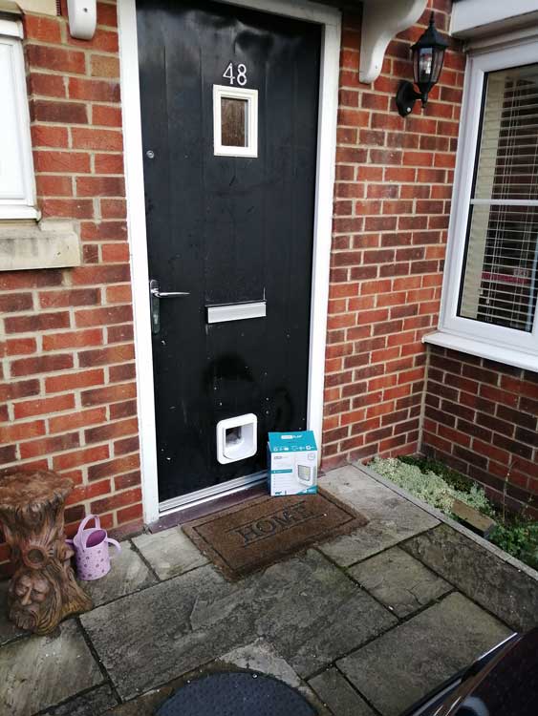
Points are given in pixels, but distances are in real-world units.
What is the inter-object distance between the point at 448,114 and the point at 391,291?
116 centimetres

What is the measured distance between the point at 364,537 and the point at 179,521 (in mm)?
1000

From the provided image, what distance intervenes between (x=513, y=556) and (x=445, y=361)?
1.35 metres

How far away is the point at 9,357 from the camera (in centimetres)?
235

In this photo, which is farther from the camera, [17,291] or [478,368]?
[478,368]

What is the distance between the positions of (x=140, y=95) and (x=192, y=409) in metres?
1.57

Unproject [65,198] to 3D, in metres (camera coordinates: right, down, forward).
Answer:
(-0.87, -0.68, 2.35)

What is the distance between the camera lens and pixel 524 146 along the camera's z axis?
3.33 m

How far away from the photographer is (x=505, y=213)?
347 cm

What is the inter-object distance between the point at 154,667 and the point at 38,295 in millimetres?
1575

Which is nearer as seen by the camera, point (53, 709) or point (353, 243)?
point (53, 709)

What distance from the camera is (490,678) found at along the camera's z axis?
1354 mm

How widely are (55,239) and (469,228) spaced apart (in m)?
2.62

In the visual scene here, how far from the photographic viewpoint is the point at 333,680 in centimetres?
209

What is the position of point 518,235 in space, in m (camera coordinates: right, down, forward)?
(1.55, -0.76, 3.42)

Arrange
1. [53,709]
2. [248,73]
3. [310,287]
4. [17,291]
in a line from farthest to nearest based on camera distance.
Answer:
[310,287] → [248,73] → [17,291] → [53,709]

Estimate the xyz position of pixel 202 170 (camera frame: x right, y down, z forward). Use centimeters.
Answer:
(-33, -94, 276)

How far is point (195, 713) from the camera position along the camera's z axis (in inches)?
76.0

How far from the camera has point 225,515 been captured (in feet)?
10.1

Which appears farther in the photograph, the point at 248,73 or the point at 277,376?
the point at 277,376

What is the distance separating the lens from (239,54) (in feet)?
8.96

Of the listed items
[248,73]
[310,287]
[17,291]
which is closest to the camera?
[17,291]

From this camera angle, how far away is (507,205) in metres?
3.44
